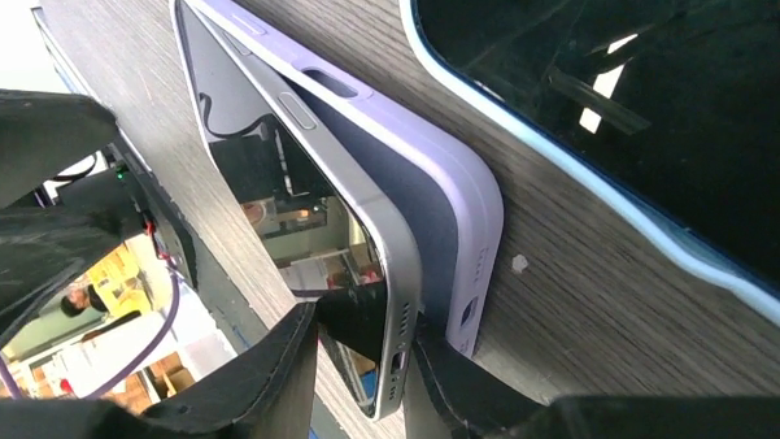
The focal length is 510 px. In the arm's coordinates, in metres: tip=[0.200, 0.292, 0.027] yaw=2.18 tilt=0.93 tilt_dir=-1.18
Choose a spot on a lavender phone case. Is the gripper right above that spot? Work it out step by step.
Lavender phone case: pixel (444, 188)
Going straight down, the gripper lands at: (386, 302)
Gap right in the picture: about 0.026 m
Gap up in the picture: about 0.056 m
Picture right, in the arm's axes = (cos(yaw), sin(yaw)) = (cos(2.18), sin(2.18)) = (-0.572, 0.820)
Picture up, in the arm's axes = (-sin(yaw), cos(yaw)) = (-0.820, -0.572)
Move = gap right * picture right + gap up * picture up = 0.026 * (-0.572, 0.820) + 0.056 * (-0.820, -0.572) = (-0.061, -0.011) m
Goal = tip + move = (0.200, 0.292) + (-0.061, -0.011) = (0.139, 0.281) m
Length of the move = sqrt((-0.061)^2 + (-0.011)^2) = 0.062 m
Lined up (within 0.02 m)? 0.062 >= 0.02, so no
